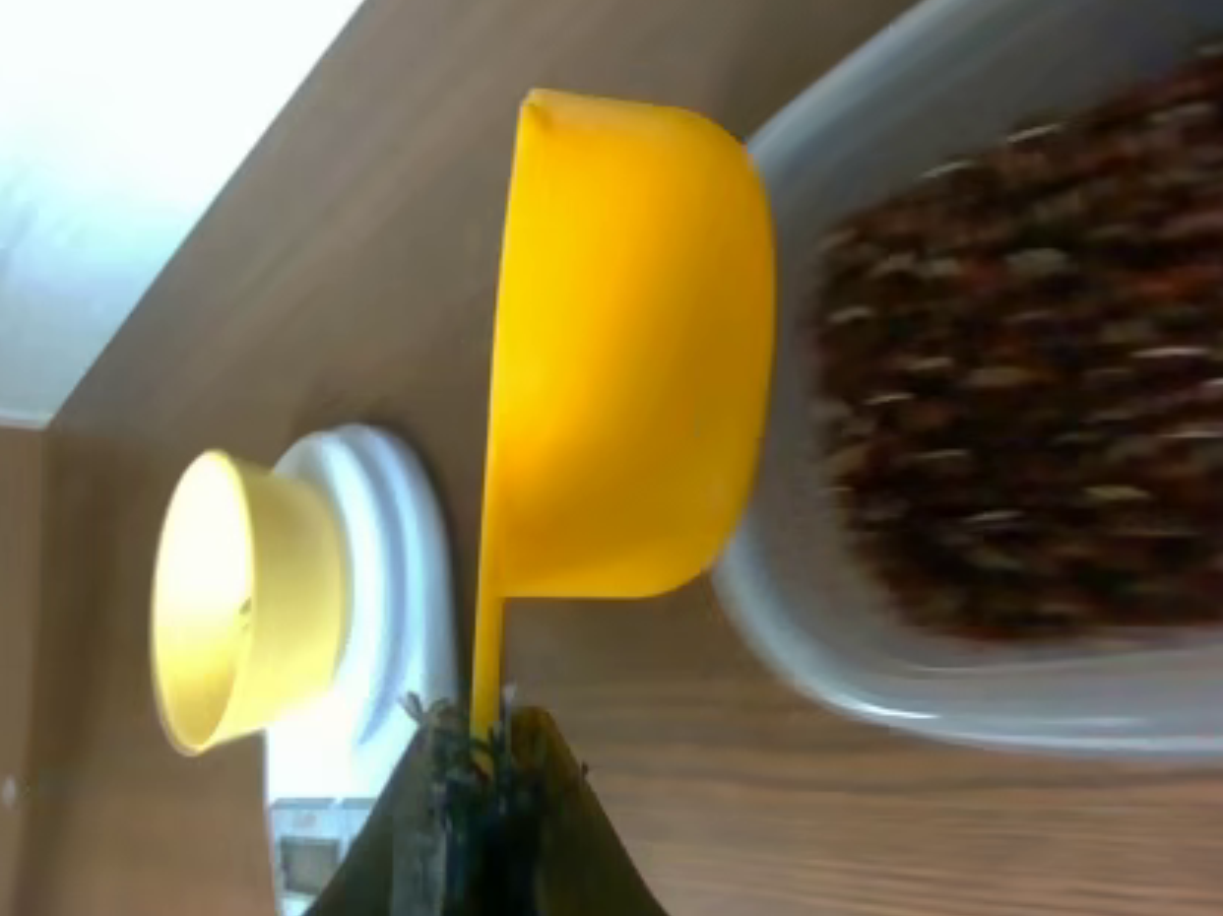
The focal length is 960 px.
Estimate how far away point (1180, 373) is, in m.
0.152
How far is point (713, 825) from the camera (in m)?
0.270
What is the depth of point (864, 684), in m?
0.157
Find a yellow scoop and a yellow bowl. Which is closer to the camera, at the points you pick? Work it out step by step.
Yellow scoop: pixel (633, 347), depth ~ 9.6 cm
Yellow bowl: pixel (252, 565), depth ~ 34.9 cm
Comparison: 9.6 < 34.9
Closer to the camera: yellow scoop
